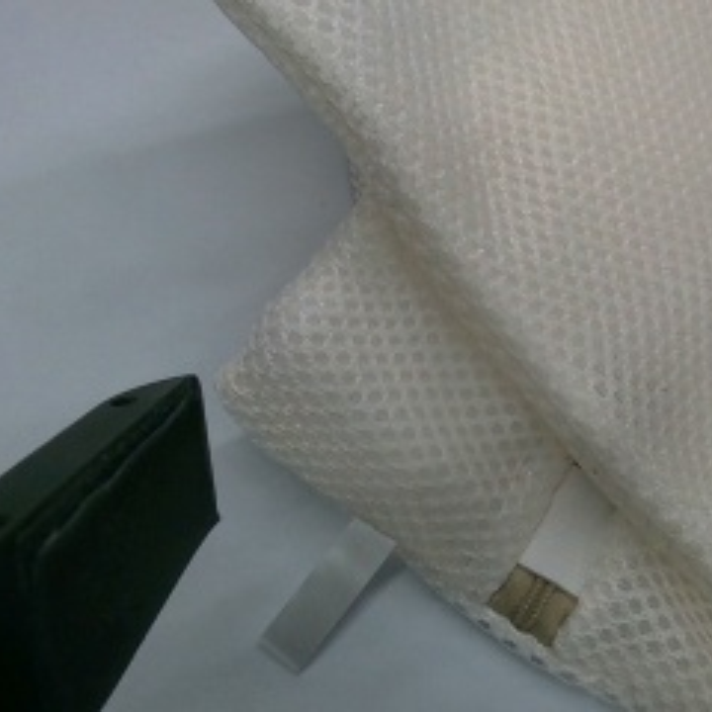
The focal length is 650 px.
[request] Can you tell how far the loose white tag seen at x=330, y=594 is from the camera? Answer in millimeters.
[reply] 144
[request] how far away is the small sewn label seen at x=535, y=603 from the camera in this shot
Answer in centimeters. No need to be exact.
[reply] 15
